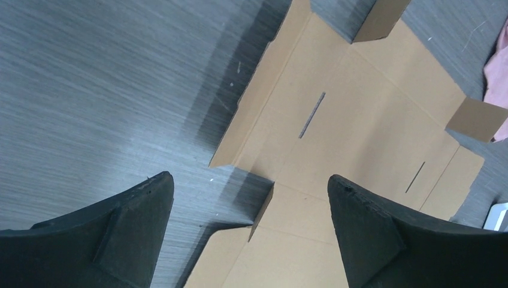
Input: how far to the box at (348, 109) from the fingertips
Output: About 22.0cm.
